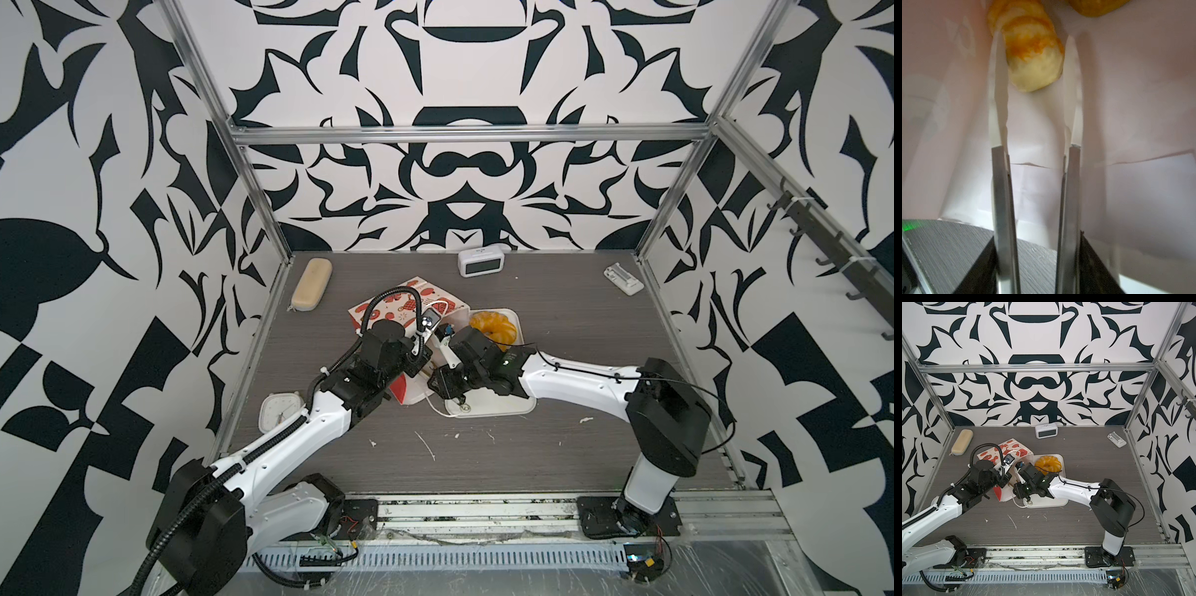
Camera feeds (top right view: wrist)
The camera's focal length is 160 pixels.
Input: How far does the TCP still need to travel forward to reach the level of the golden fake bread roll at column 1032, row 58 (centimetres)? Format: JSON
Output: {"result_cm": 9.7}
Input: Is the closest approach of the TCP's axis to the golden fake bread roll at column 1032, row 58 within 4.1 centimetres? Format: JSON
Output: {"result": false}
